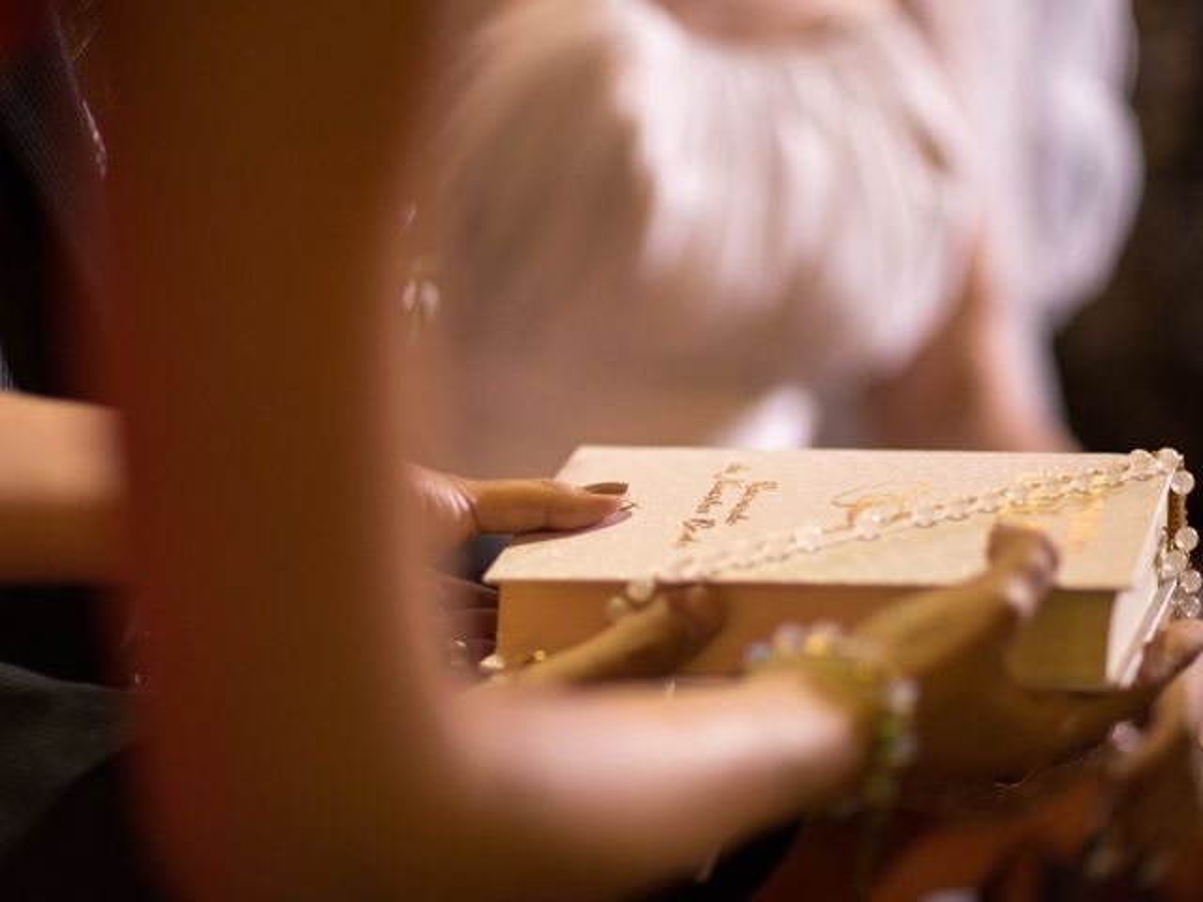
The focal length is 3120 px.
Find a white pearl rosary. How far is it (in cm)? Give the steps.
Pixel: (938, 515)
Opposite edges: (606, 606), (1192, 487)
Size in the image = √((1192 − 606)² + (606 − 487)²) = 598 px
Physical size ≈ 21.3 cm
Distance = focal length × physical size ÷ size in the image = 3120 × 21.3 ÷ 598 = 111.1 cm
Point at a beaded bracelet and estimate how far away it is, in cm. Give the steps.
Pixel: (859, 681)
Opposite edges: (790, 624), (910, 762)
Size in the image = √((910 − 790)² + (762 − 624)²) = 183 px
Physical size ≈ 5.5 cm
Distance = focal length × physical size ÷ size in the image = 3120 × 5.5 ÷ 183 = 93.8 cm
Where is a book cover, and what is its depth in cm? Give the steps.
Pixel: (854, 547)
Opposite edges: (515, 542), (1158, 547)
Size in the image = √((1158 − 515)² + (547 − 542)²) = 643 px
Physical size ≈ 22.7 cm
Distance = focal length × physical size ÷ size in the image = 3120 × 22.7 ÷ 643 = 110.1 cm
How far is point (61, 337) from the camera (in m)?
1.229
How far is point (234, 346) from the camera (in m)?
0.845
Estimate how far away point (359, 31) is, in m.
0.838
